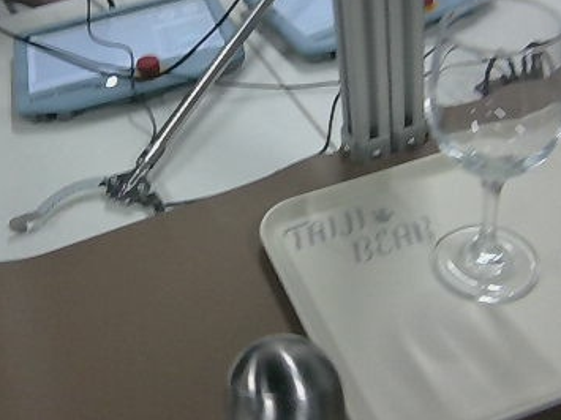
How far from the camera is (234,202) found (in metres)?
0.597

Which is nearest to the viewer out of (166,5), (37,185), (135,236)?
(135,236)

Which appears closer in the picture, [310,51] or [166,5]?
[310,51]

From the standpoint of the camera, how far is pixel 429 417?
1.464 ft

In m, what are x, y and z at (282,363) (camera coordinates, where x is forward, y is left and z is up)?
(0.152, 0.000, -0.031)

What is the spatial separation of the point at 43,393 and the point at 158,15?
2.202ft

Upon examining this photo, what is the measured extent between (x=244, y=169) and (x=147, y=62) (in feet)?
0.700

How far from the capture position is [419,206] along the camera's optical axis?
572mm

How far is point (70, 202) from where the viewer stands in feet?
2.560

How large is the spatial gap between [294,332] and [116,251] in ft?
0.531

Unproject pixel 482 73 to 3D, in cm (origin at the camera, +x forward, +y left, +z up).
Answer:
(39.9, -10.9, 7.4)

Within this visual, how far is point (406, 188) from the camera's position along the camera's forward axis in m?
0.587

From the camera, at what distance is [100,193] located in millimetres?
782

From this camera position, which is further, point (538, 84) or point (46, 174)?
point (46, 174)

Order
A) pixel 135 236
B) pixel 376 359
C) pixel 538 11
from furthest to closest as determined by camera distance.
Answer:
1. pixel 135 236
2. pixel 376 359
3. pixel 538 11

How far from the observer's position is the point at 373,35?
1.778ft

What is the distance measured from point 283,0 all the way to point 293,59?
0.124m

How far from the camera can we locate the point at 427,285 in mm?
518

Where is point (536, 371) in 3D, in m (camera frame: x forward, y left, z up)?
(0.462, -0.154, -0.097)

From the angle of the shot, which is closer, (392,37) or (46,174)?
(392,37)

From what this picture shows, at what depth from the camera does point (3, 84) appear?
0.978 meters

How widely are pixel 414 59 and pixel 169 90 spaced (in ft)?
1.357

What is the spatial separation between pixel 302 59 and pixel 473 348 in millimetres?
546
